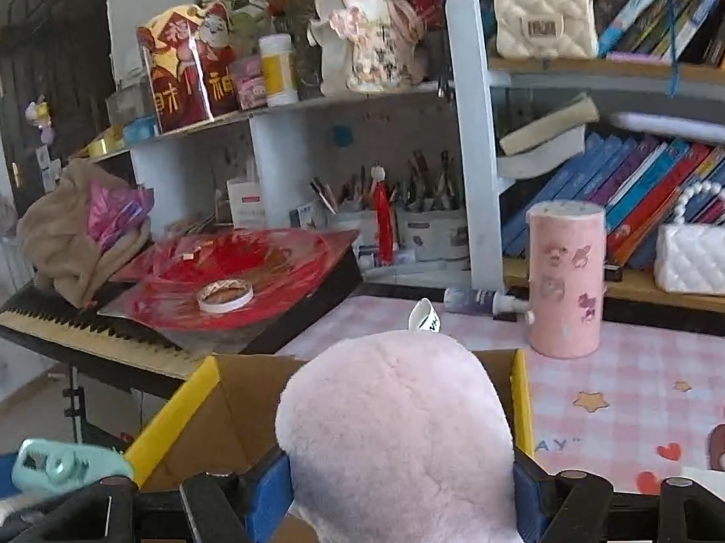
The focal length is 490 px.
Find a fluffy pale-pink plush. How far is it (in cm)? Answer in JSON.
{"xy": [396, 457], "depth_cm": 11.2}
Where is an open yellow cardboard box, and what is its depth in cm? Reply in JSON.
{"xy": [188, 409], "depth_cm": 32.3}
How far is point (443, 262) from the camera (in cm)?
80.4
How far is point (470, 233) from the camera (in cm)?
62.0
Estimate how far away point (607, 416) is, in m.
0.42
